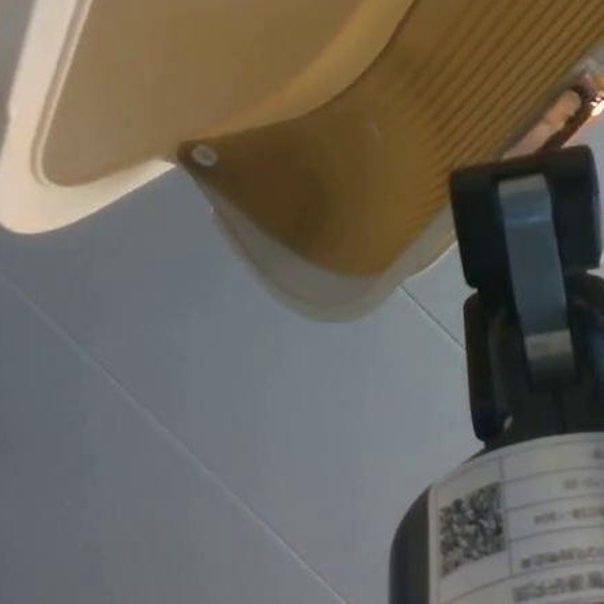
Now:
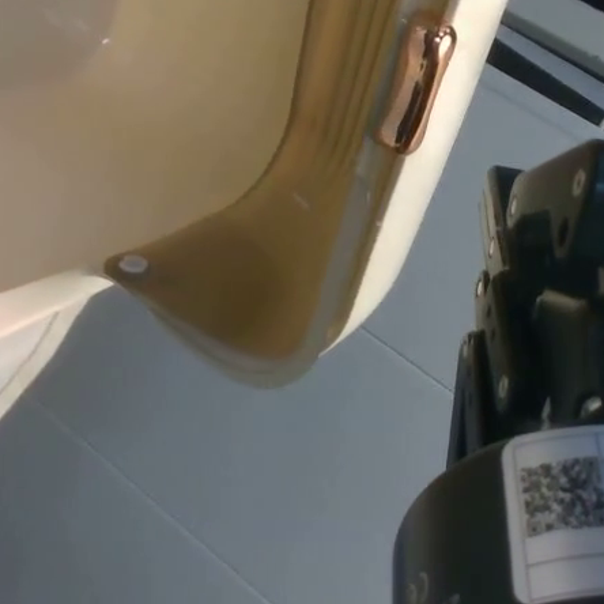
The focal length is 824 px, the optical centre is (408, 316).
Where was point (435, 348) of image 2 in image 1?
hidden
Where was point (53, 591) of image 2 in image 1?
out of view
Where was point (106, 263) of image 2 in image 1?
[179, 150]
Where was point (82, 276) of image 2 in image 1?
[156, 161]
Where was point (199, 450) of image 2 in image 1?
[77, 248]
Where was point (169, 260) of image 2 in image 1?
[234, 154]
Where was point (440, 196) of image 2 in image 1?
hidden
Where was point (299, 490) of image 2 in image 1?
[182, 302]
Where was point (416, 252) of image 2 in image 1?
hidden
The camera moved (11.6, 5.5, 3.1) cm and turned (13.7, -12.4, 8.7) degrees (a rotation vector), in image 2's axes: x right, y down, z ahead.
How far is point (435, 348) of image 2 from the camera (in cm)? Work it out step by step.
In image 1: hidden, so can't triangulate
Depth by eye ≈ 120.7 cm
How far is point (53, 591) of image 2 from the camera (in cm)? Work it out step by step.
In image 1: out of view, so can't triangulate
Depth by eye ≈ 133.7 cm
